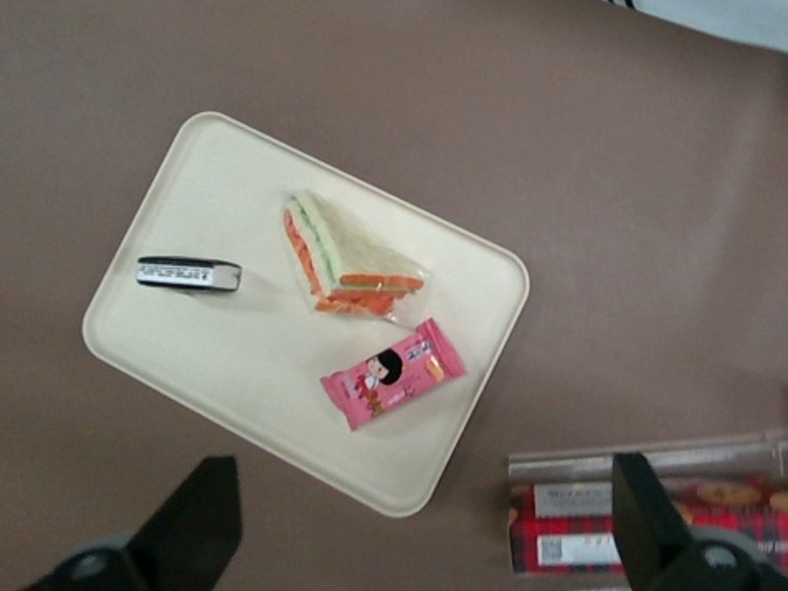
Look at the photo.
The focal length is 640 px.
Prompt: For a two-finger grasp, how wide is the tray at pixel (184, 208)? No need to be exact.
Response: 0.27 m

Prompt: What is the longest measurement of the tray at pixel (184, 208)? No need to be exact.
Response: 0.39 m

